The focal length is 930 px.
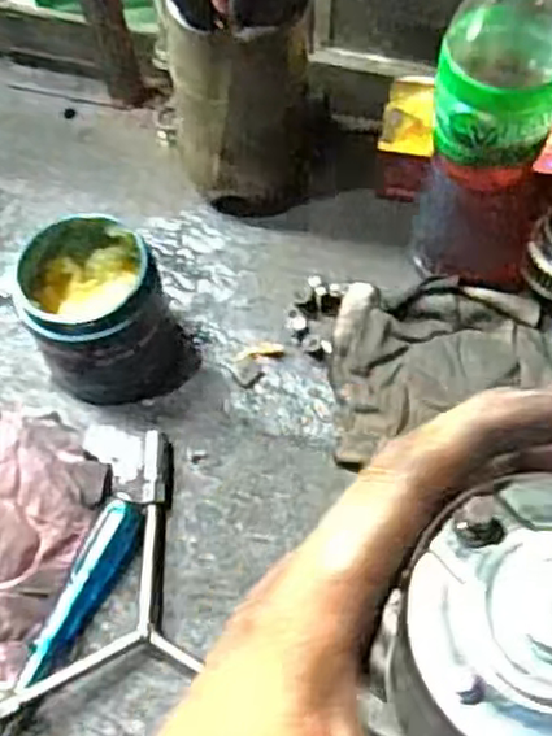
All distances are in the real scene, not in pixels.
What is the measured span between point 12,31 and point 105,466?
453 millimetres

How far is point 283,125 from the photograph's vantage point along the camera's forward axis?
664 mm

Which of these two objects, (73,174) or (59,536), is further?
(73,174)

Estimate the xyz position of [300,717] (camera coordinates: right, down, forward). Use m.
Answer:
(0.006, 0.083, 0.222)

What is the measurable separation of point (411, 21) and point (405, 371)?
11.99 inches

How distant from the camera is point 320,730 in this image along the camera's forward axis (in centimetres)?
22.2

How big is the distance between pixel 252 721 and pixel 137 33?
0.630 m

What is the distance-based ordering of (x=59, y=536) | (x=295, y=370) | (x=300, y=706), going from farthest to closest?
(x=295, y=370)
(x=59, y=536)
(x=300, y=706)

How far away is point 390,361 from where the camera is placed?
652mm

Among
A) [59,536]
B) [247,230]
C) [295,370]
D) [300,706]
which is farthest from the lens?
[247,230]

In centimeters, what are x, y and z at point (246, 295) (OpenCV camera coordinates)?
(-2.2, -5.5, 70.3)

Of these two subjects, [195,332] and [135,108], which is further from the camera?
[135,108]

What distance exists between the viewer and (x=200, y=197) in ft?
2.466

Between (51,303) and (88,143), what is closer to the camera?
(51,303)

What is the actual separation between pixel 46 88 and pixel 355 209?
0.306 m

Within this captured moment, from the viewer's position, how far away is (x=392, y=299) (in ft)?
2.173

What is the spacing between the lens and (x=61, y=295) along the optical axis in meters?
0.636

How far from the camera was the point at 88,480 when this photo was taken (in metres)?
0.610

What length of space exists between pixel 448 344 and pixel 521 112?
0.607 ft

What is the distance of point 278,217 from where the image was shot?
2.407 feet

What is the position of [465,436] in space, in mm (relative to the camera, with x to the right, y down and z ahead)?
(48, 17, 232)

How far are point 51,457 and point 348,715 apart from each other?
424mm

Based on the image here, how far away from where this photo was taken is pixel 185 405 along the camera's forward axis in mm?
662
